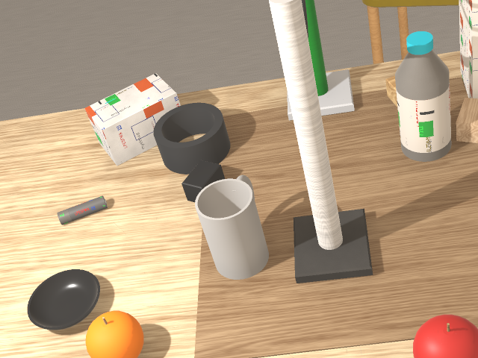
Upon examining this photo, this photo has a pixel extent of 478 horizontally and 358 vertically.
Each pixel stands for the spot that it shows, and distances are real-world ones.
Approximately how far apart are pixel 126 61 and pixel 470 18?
2012 millimetres

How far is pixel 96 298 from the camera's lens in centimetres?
88.5

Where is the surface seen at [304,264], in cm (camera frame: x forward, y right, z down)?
(86.2, 7.4, 9.7)

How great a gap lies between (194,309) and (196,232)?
12.3 centimetres

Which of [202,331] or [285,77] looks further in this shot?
[202,331]

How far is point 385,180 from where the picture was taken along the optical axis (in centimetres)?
95.6

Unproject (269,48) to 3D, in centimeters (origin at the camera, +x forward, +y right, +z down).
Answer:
(266.8, 10.9, -45.8)

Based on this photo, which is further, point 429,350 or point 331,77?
point 331,77

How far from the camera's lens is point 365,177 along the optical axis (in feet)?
3.17

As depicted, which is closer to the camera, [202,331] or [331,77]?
[202,331]

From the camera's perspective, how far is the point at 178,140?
1.10 meters

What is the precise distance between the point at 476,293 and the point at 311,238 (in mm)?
195

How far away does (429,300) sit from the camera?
0.81 metres

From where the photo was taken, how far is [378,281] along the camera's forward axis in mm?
841

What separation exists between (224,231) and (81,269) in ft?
0.68

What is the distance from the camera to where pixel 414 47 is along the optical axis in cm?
87.6

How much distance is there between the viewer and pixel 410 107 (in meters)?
0.92

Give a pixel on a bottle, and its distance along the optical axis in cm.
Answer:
(423, 101), 90.3 cm
